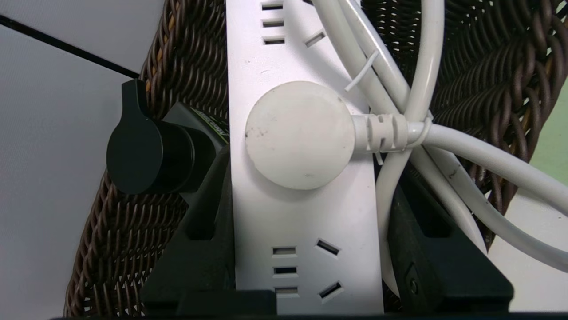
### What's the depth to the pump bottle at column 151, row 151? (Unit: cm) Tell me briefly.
Close to 11.2 centimetres.

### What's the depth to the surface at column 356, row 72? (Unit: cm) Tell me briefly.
Close to 9.3 centimetres.

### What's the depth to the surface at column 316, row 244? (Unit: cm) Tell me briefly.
Close to 10.1 centimetres.

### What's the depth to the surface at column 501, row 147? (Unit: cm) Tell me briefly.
Close to 11.2 centimetres.

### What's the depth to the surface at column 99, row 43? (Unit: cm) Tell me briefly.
Close to 15.8 centimetres.

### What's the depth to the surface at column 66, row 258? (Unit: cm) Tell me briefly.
Close to 18.7 centimetres.

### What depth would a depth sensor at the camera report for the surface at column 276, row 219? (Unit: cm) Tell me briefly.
10.2 centimetres from the camera.

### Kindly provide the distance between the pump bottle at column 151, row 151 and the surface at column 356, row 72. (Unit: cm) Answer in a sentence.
It comes to 8.2 centimetres.

